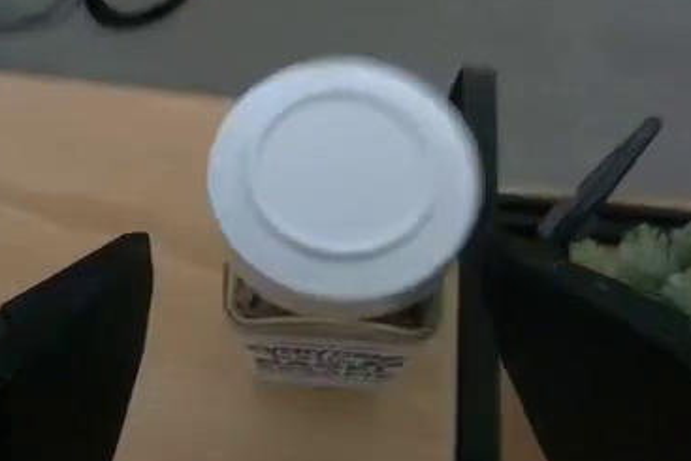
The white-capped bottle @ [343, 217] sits 1.2 centimeters from the gripper's fingertips.
